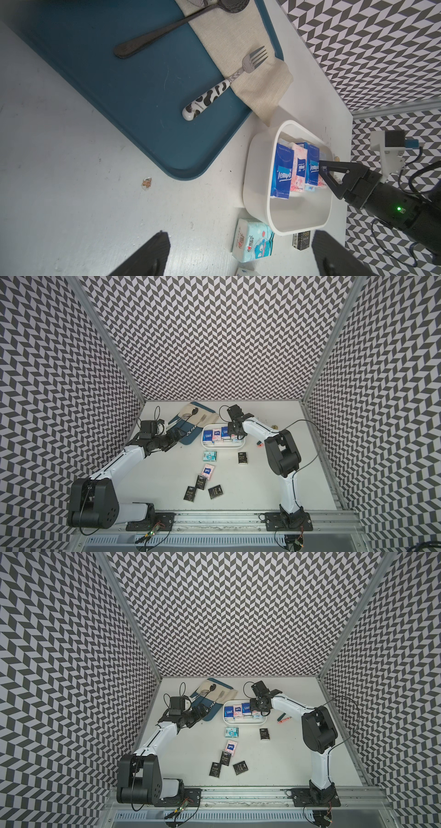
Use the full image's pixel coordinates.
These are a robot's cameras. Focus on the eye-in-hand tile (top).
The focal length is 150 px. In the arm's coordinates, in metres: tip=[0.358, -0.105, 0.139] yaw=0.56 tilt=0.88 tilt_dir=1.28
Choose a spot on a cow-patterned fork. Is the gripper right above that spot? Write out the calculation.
Cow-patterned fork: pixel (214, 95)
Where the gripper would land: (162, 195)
Error right in the image ≈ 0.058 m
Error up in the image ≈ 0.121 m
Image right, in the arm's axes = (cos(yaw), sin(yaw)) = (cos(0.56), sin(0.56)) = (0.847, 0.531)
Image up, in the arm's axes = (-sin(yaw), cos(yaw)) = (-0.531, 0.847)
Move = error right × image right + error up × image up = 0.058 × (0.847, 0.531) + 0.121 × (-0.531, 0.847) = (-0.015, 0.133) m
Goal = tip + move = (0.358, -0.105) + (-0.015, 0.133) = (0.343, 0.028) m
Length of the move = √((-0.015)² + 0.133²) = 0.134 m
Lined up (within 0.02 m)? 0.134 ≥ 0.02, so no
